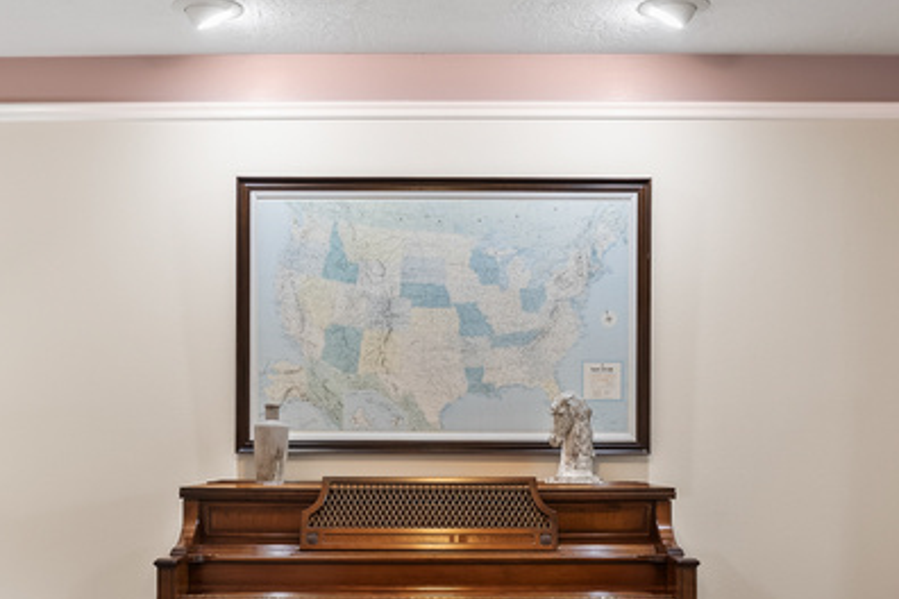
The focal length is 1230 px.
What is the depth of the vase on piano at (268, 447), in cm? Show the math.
Opposite edges: (270, 402), (270, 482)
True size ≈ 24.6 cm
Apparent size = 482 − 402 = 80 px
Distance = focal length × true size / apparent size = 1230 × 24.6 / 80 = 378.2 cm
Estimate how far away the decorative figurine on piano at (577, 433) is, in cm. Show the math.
Opposite edges: (566, 393), (577, 483)
True size ≈ 27.9 cm
Apparent size = √((577 − 566)² + (483 − 393)²) = 91 px
Distance = focal length × true size / apparent size = 1230 × 27.9 / 91 = 377.1 cm
